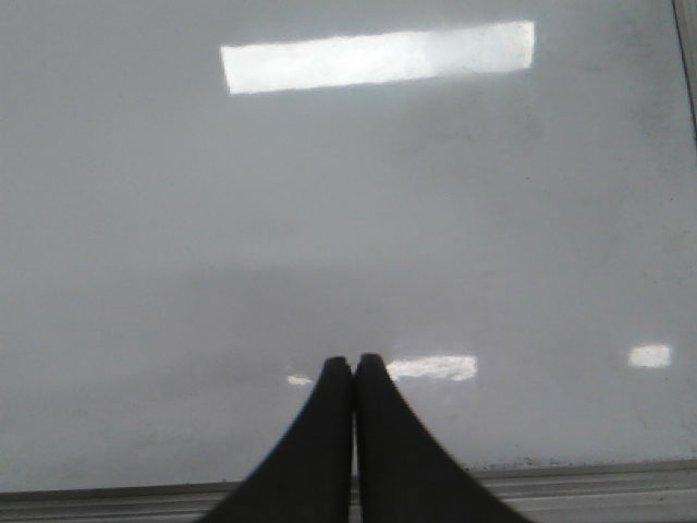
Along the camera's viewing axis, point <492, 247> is 19.1 cm out.
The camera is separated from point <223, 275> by 18.9 cm.
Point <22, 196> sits 19.4 cm from the camera.
